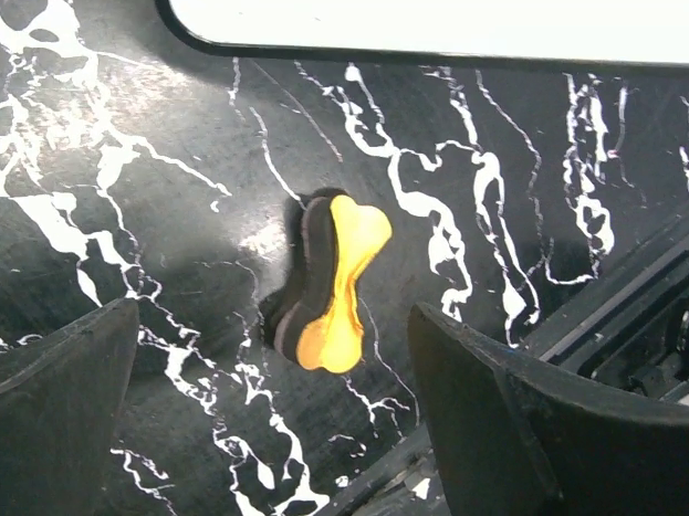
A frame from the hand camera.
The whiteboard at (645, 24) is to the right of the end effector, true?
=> yes
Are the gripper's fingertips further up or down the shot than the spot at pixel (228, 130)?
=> down
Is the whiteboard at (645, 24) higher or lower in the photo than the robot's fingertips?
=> higher
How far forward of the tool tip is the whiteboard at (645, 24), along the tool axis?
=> 6.6 cm
